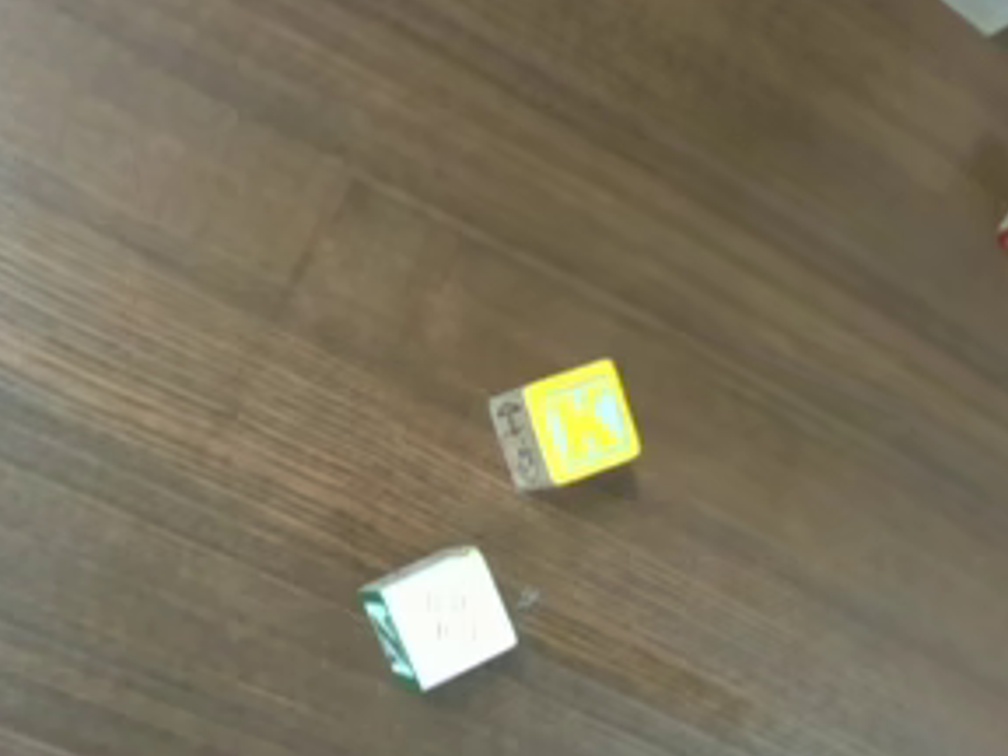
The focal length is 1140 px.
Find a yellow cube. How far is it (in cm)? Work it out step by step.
Location: (565, 428)
Edges: (503, 449), (629, 407)
Size in pixels = √((629 − 503)² + (449 − 407)²) = 133 px
True size ≈ 3.8 cm
Distance = focal length × true size / size in pixels = 1140 × 3.8 / 133 = 32.6 cm
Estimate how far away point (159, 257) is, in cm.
31.8
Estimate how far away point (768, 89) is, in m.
0.380
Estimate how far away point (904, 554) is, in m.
0.390
